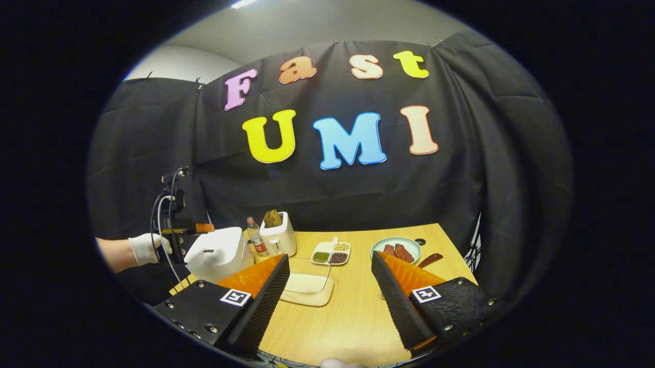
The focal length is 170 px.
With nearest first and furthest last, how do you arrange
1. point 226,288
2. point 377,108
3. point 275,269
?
point 226,288 < point 275,269 < point 377,108

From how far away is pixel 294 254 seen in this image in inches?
25.95

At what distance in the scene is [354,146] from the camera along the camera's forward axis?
2.649 feet

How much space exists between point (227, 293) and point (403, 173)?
862 millimetres

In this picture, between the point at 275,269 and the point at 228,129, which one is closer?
the point at 275,269

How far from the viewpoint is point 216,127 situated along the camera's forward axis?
837mm

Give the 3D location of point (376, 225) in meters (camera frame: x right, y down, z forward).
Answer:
(0.267, 0.237, 0.870)

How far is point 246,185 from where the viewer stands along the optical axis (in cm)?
93.1

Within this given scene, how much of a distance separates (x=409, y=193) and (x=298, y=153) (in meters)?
0.641

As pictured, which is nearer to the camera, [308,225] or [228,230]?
[228,230]

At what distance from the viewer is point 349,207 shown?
2.892ft

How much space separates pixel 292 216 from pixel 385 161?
2.044 ft

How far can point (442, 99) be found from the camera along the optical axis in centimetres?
64.3

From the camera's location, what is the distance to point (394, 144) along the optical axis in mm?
766

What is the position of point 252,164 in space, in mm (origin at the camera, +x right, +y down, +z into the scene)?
(-449, -152, 893)

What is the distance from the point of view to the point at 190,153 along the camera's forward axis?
0.813 meters

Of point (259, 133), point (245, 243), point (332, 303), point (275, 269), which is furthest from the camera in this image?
point (259, 133)

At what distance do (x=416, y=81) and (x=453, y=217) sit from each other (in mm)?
918

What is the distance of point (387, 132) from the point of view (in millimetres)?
761

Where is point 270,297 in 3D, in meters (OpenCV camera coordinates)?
(-0.039, 0.082, 0.081)

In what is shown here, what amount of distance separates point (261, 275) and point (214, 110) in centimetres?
122.3

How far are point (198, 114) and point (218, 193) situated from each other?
0.698 metres

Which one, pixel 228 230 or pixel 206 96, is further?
pixel 206 96
